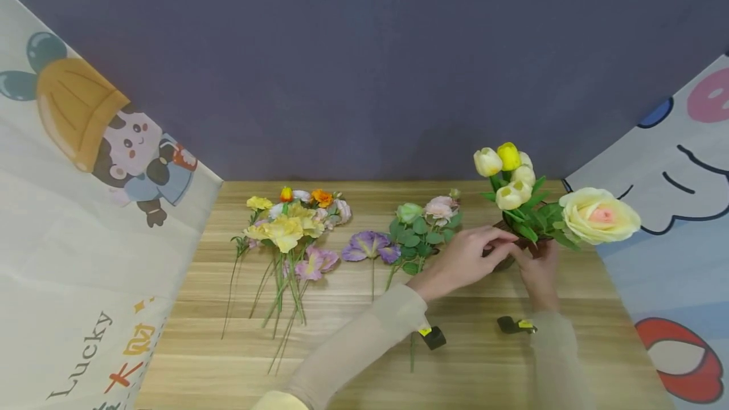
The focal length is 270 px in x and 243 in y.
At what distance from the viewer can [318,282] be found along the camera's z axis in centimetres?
62.8

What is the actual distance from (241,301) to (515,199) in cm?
59.4

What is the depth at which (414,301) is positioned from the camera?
0.361 meters

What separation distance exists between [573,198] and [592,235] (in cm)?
5.5

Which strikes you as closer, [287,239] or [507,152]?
[507,152]

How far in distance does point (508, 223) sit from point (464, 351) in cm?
31.1

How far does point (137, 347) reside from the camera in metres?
0.527

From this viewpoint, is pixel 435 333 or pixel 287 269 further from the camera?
pixel 287 269

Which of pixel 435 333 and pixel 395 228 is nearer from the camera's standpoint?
pixel 435 333

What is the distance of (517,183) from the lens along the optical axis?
377mm

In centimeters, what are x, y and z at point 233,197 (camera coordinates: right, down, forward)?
(-36.7, -2.5, 76.2)

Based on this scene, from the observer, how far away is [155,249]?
57.2 cm

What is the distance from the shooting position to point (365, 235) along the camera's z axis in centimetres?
65.0

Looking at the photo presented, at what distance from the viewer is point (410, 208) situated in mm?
664

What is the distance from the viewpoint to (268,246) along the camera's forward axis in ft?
2.185

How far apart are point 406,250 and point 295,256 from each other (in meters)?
0.271

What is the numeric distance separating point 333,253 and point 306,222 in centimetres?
11.3

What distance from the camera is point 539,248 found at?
51.7cm

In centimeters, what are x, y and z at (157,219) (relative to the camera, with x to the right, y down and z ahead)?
(-44.4, 3.4, 57.8)

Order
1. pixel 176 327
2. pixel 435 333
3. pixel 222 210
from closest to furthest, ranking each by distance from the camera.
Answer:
pixel 435 333
pixel 176 327
pixel 222 210

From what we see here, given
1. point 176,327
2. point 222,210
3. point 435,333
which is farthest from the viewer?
point 222,210

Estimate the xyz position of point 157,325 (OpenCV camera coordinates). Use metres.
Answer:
(-0.444, 0.292, 0.580)

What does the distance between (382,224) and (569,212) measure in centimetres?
43.4
